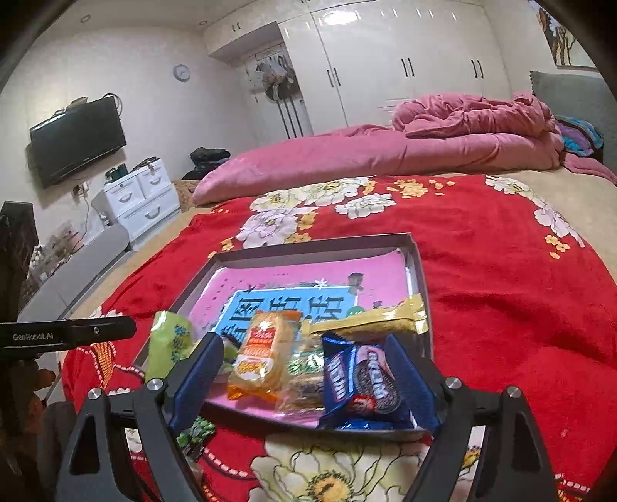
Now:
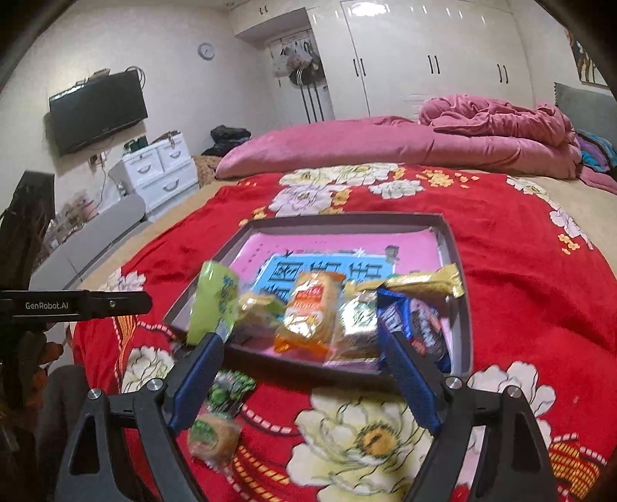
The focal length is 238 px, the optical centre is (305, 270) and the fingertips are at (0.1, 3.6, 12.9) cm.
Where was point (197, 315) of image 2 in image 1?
[153, 363]
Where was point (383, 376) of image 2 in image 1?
[329, 430]
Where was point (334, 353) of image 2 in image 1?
[284, 401]
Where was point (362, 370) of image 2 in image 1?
[309, 423]
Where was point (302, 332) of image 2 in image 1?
[252, 380]
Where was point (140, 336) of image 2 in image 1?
[116, 378]
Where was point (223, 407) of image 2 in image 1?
[186, 450]
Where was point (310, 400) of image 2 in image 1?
[264, 446]
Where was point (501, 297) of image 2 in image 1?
[478, 322]
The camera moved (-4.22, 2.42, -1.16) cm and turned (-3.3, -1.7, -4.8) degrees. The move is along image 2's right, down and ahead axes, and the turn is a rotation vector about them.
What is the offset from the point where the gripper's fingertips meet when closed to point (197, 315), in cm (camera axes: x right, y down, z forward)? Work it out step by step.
In image 1: (153, 363)
Lens distortion: too large to triangulate
Estimated depth: about 17.7 cm
Right of the camera: about -8.9 cm
Down from the camera: about 3.7 cm
Offset = (right, down, depth) - fingertips = (-8.9, 3.7, 17.7) - (0.1, 3.6, 12.9) = (-9.0, 0.1, 4.8) cm
Would the fingertips close on that exact spot? no
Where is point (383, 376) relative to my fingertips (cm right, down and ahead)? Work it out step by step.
In image 1: (329, 430)
Lens distortion: too large to triangulate
Estimated depth: about 14.3 cm
Right of the camera: about 5.2 cm
Down from the camera: about 7.2 cm
Offset = (right, down, depth) - fingertips = (5.2, 7.2, 14.3) - (0.1, 3.6, 12.9) = (5.1, 3.6, 1.4) cm
Would the fingertips close on that exact spot? no
